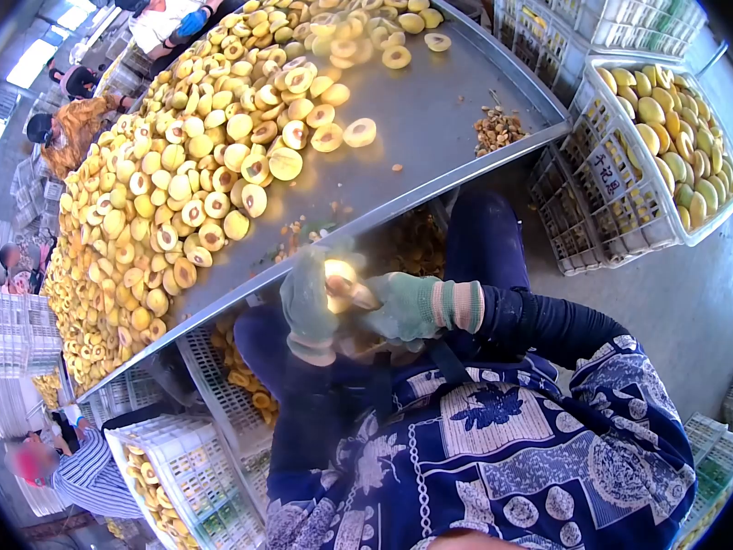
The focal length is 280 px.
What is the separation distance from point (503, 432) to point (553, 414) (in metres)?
0.052

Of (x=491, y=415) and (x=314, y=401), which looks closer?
(x=491, y=415)

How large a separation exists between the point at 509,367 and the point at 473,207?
0.264 meters

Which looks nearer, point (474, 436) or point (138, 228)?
point (474, 436)

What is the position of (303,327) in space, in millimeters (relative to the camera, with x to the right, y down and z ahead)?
(-67, 57, 293)

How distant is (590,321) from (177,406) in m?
1.433

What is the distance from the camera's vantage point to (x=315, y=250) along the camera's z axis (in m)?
0.293

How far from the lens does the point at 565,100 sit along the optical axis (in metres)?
0.415

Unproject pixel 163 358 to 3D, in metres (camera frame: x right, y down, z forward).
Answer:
(-0.791, 0.331, 0.854)

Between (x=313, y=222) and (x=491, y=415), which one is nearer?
(x=491, y=415)

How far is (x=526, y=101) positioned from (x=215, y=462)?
3.892 feet

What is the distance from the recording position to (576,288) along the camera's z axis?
71.1cm

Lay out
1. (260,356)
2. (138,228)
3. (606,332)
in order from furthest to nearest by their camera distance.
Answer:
(138,228) > (260,356) > (606,332)

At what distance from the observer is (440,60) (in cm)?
46.6

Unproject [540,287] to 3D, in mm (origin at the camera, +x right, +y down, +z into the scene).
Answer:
(550, 40, 765)

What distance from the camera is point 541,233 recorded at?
2.496ft

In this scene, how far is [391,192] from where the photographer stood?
1.535 feet

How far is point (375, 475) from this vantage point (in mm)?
230

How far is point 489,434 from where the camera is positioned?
0.213 meters

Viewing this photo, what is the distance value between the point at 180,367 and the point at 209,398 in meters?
0.339

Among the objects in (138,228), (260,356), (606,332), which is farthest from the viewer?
(138,228)

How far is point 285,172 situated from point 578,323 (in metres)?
0.514

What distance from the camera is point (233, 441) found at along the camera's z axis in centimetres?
66.3
